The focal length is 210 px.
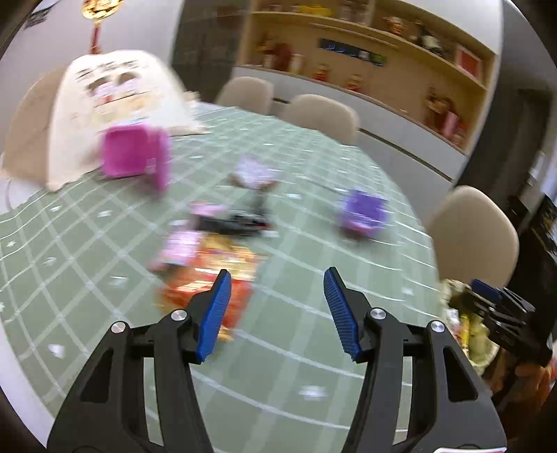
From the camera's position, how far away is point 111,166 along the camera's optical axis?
0.809 feet

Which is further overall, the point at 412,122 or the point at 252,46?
the point at 252,46

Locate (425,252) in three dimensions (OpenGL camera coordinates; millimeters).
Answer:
(256, -53, -301)

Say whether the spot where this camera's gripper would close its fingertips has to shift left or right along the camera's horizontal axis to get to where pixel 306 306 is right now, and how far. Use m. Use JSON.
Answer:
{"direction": "right", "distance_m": 0.029}

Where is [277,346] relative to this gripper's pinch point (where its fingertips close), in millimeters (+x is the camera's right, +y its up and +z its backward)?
(1, -66, -23)

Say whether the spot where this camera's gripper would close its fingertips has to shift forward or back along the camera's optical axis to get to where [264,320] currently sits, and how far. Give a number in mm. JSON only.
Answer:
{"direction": "forward", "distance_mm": 39}

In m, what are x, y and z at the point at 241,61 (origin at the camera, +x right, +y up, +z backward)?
(-0.258, 1.188, -1.245)

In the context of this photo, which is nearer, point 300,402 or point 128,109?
point 300,402

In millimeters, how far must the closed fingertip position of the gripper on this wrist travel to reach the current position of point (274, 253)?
101

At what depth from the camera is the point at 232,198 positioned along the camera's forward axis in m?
0.29

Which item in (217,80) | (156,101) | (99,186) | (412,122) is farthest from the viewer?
(217,80)

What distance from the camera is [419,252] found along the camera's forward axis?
0.30 meters

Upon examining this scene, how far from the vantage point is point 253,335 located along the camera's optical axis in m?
0.16

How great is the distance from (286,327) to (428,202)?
4.428 ft

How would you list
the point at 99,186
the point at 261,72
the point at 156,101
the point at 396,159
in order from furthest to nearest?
the point at 261,72 → the point at 396,159 → the point at 156,101 → the point at 99,186

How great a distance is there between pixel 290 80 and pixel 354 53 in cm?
52.7

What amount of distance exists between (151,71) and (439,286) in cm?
69.5

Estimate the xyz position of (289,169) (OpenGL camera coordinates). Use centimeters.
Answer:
(2.6, 10.1, -40.2)

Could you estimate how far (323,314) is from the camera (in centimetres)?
18.5

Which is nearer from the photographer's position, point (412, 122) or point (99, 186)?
point (99, 186)

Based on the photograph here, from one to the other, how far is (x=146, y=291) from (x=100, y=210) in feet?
0.47

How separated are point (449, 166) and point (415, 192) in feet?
0.94

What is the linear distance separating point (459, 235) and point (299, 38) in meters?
1.63

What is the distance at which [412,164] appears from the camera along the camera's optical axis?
1.06 meters

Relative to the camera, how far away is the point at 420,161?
102.6cm

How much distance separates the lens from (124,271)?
164 mm

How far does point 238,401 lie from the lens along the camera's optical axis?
0.11 meters
